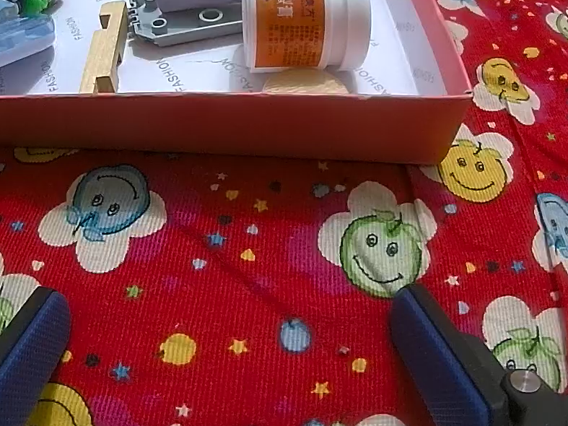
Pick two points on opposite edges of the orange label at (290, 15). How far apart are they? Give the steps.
Physical size: about 2.3 cm
Edges: (255, 16), (325, 15)
Size in the image = sqrt((325 - 255)^2 + (16 - 15)^2) = 70 px
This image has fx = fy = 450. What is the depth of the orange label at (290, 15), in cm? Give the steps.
Depth = focal length * physical size / size in the image = 450 * 2.3 / 70 = 14.8 cm
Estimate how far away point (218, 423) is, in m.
0.10
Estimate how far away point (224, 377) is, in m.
0.10
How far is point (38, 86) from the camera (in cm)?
17.2
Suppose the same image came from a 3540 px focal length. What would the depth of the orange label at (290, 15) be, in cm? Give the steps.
Depth = focal length * physical size / size in the image = 3540 * 2.3 / 70 = 116.3 cm
